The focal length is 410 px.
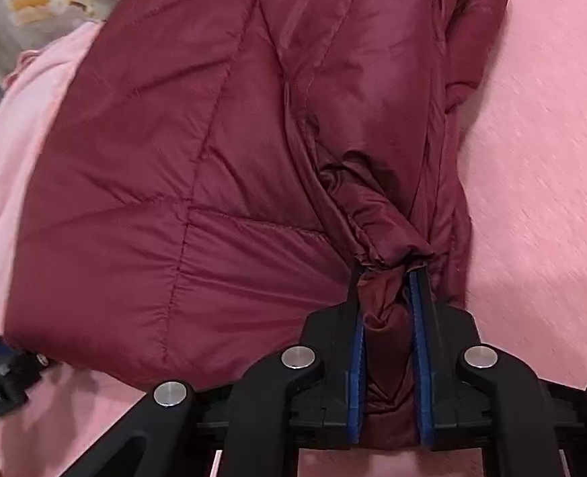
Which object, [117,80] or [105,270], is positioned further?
[117,80]

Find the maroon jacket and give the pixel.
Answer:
(229, 154)

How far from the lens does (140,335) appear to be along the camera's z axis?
0.132m

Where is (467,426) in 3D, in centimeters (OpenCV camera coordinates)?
(2.8, 3.4, 6.3)

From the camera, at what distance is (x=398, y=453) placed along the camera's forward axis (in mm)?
108

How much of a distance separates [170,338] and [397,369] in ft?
0.237

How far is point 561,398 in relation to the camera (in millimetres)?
66

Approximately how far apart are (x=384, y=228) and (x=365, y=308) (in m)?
0.022

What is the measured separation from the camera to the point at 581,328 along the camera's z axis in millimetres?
94

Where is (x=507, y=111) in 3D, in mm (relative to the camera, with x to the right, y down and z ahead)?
(86, -51, 147)

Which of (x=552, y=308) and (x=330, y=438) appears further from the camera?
(x=552, y=308)

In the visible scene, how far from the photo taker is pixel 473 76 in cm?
14.5

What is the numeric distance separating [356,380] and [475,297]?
6.2cm

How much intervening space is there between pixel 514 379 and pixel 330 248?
2.64 inches

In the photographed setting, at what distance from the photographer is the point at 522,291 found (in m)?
0.111

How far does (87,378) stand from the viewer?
0.210 meters

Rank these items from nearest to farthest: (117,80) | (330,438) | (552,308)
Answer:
(330,438) → (552,308) → (117,80)

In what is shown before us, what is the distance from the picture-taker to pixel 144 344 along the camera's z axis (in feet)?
0.429
